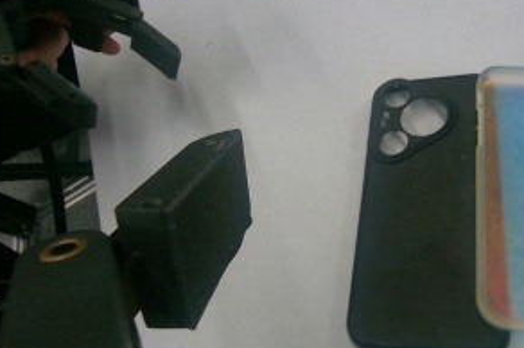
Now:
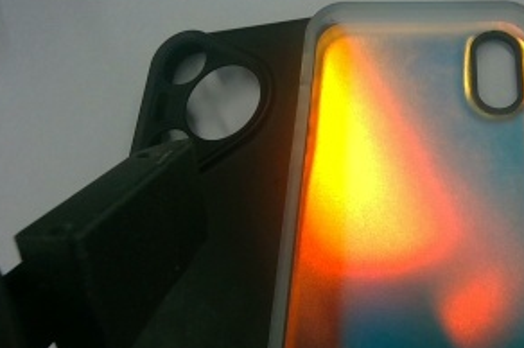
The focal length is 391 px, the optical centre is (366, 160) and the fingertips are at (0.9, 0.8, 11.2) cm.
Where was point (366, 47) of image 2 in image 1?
[507, 90]
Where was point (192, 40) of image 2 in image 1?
[399, 84]
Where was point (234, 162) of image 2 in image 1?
[435, 148]
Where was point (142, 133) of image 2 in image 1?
[375, 132]
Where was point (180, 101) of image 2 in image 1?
[395, 115]
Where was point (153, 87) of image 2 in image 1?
[378, 108]
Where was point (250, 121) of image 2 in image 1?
[444, 126]
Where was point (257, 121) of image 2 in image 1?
[448, 126]
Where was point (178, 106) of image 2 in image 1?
[394, 118]
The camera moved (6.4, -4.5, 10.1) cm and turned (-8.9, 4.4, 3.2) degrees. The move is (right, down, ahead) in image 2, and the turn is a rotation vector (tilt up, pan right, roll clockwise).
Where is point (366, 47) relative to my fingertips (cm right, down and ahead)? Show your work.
Match in image 1: (507, 90)
Lens distortion: small
Without the rotation = (507, 90) rotated by (8.9, -4.4, -3.2) degrees = (473, 20)
Disparity in x = 473 − 366 = 107 px
Pixels from centre = 473 − 366 = 107 px
Depth = (focal length × move right − pixels from centre × move ahead) ÷ disparity = (391 × 6.4 − 107 × 10.1) ÷ 107 = (2502.4 − 1080.7) ÷ 107 = 1421.7 ÷ 107 = 13.3 cm
Right of the camera = (x − centre x) × depth ÷ focal length = (366 − 366) × 13.3 ÷ 391 = 0.0 cm
Down from the camera = (y − centre y) × depth ÷ focal length = (47 − 160) × 13.3 ÷ 391 = -3.8 cm
From the fingertips = (right, down, depth) − fingertips = (0.0, -3.8, 13.3) − (0.9, 0.8, 11.2) = (-0.9, -4.6, 2.1) cm
Between the fingers? no
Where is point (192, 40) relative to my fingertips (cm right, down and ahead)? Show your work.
Match in image 1: (399, 84)
Lens distortion: small
Without the rotation = (399, 84) rotated by (8.9, -4.4, -3.2) degrees = (363, 18)
Disparity in x = 363 − 192 = 171 px
Pixels from centre = 363 − 366 = -3 px
Depth = (focal length × move right − pixels from centre × move ahead) ÷ disparity = (391 × 6.4 − (-3) × 10.1) ÷ 171 = (2502.4 − (-30.3)) ÷ 171 = 2532.7 ÷ 171 = 14.8 cm
Right of the camera = (x − centre x) × depth ÷ focal length = (192 − 366) × 14.8 ÷ 391 = -6.6 cm
Down from the camera = (y − centre y) × depth ÷ focal length = (40 − 160) × 14.8 ÷ 391 = -4.5 cm
From the fingertips = (right, down, depth) − fingertips = (-6.6, -4.5, 14.8) − (0.9, 0.8, 11.2) = (-7.5, -5.3, 3.6) cm
Between the fingers? no
